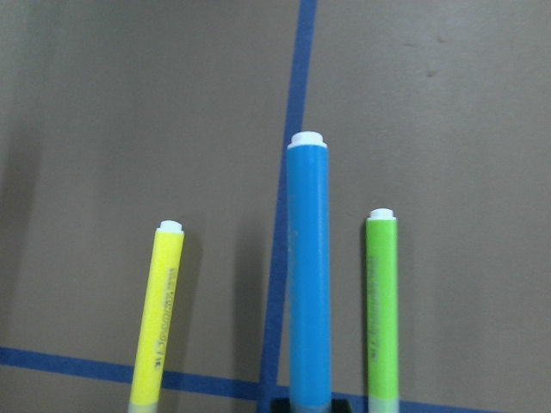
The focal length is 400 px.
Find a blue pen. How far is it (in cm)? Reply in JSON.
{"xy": [306, 151], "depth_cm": 14.6}
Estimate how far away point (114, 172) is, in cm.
23.5
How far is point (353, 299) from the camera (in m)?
0.219
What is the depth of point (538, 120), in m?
0.221
